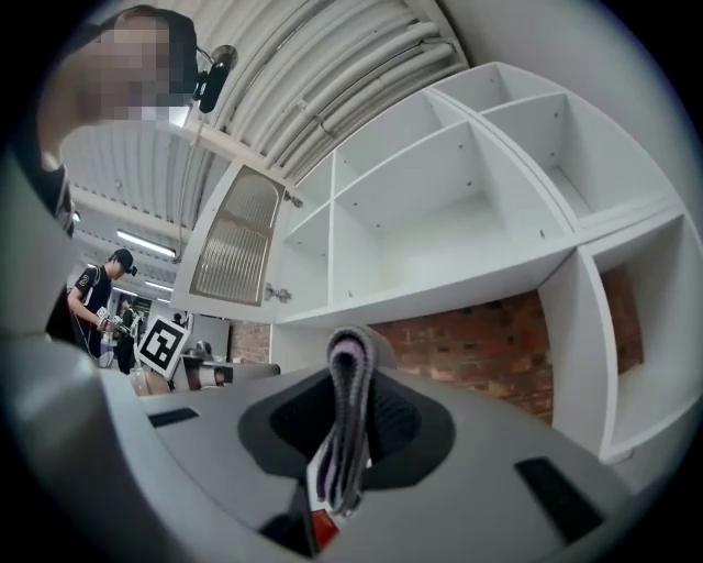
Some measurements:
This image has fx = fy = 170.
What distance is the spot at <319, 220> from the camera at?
It's 0.521 m away.
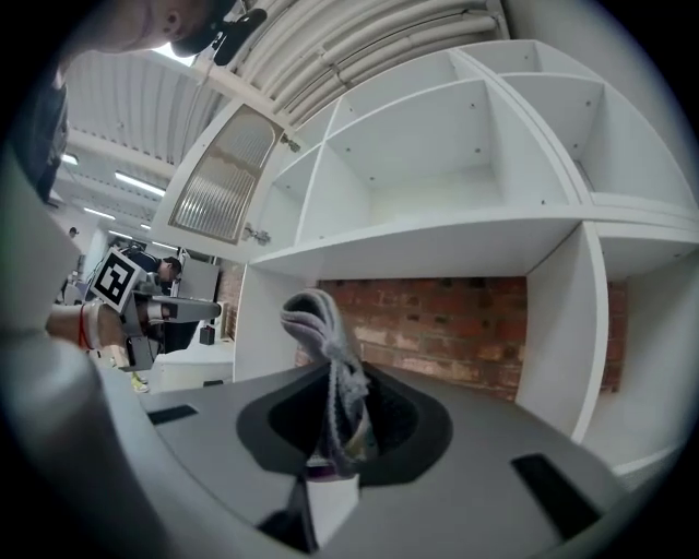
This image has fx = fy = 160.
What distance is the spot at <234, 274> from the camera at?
It's 1.549 m away.
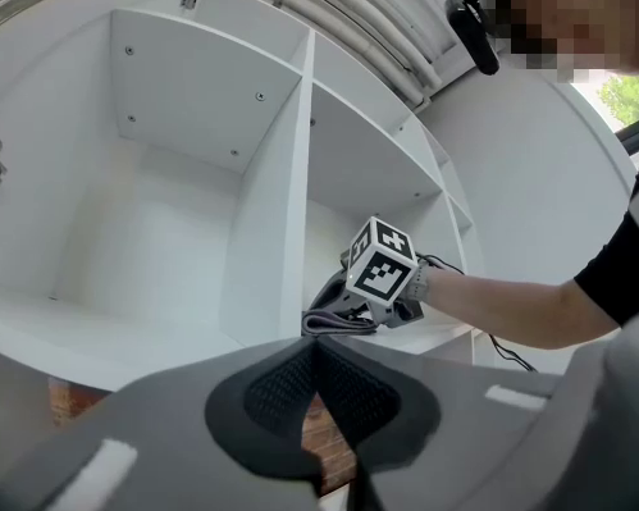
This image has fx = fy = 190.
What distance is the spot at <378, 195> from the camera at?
It's 0.449 m away.
